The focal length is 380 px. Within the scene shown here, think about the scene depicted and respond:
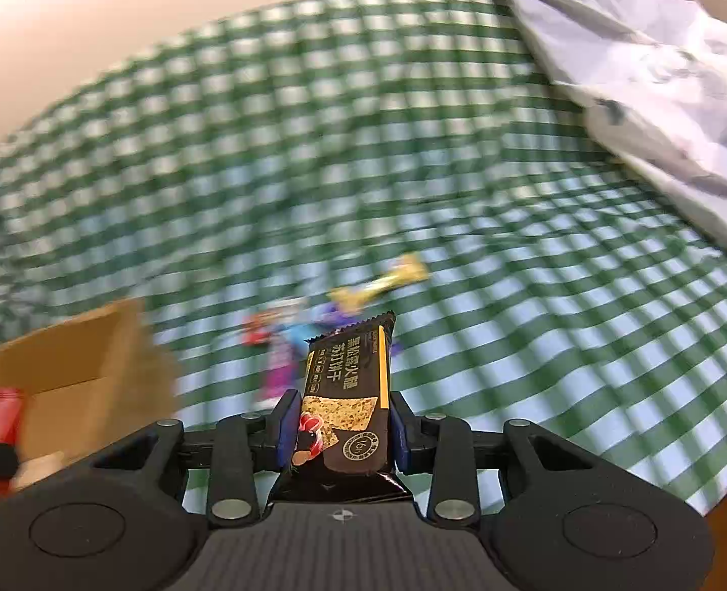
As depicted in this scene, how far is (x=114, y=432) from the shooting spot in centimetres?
25.1

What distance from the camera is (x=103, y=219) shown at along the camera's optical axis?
21.52 inches

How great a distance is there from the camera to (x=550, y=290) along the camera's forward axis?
0.424 m

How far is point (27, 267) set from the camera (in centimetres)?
52.1

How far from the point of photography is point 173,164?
545 millimetres

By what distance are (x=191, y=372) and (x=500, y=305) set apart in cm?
38.5

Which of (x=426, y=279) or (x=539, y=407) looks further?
(x=426, y=279)

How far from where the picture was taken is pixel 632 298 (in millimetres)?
389

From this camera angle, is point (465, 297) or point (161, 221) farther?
point (161, 221)

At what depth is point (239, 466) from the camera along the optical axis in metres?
0.068

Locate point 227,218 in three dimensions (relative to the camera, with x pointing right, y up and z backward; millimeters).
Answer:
(-212, 122, -562)

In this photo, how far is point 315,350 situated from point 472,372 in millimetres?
243

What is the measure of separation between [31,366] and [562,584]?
0.599 meters

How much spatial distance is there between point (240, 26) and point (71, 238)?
484 millimetres

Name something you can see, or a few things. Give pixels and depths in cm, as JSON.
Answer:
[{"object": "yellow bar", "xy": [382, 286], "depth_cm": 46.9}, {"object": "box", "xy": [74, 365], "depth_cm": 39.1}]

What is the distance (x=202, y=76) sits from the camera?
511 mm

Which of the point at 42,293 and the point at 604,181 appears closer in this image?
the point at 42,293

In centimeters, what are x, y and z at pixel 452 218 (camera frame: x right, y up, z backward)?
(14.4, 12.6, -59.8)
